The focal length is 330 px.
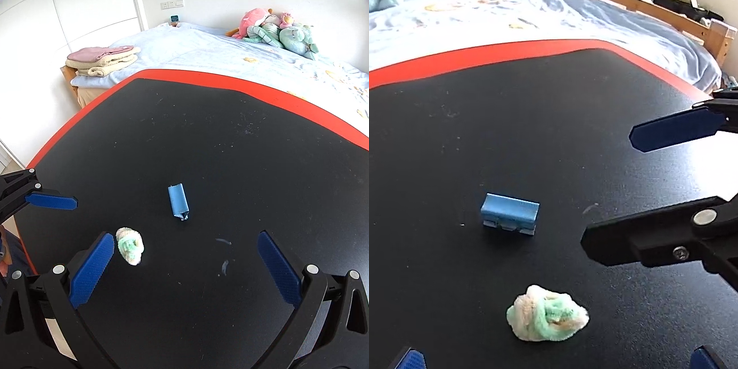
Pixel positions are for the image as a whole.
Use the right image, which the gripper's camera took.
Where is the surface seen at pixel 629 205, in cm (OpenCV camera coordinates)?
(5.4, 1.4, 22.9)

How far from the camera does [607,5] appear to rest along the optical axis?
3.371 ft

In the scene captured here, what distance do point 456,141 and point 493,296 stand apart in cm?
14.3

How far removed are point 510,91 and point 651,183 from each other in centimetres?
17.8

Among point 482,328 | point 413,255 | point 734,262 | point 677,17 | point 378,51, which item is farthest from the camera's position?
point 677,17

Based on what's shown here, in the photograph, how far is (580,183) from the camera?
0.239m

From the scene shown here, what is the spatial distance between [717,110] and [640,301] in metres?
0.118

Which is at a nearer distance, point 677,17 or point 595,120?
point 595,120

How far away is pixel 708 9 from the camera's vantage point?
1783 millimetres

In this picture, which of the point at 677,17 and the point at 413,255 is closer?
the point at 413,255

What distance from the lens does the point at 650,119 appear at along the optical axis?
33.5cm

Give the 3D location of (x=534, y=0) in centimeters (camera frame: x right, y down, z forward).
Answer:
(-7.2, -71.9, 111.9)

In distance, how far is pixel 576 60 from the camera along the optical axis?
437mm

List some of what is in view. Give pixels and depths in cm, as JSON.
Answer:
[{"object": "light blue sheet", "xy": [447, 24], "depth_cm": 76.4}, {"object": "small blue carton", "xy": [509, 213], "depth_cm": 18.2}, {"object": "crumpled white-and-green wad", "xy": [547, 313], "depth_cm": 14.2}]

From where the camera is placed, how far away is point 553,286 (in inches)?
6.74

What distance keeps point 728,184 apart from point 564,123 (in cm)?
16.1

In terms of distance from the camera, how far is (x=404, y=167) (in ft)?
0.757

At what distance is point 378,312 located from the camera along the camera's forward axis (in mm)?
145
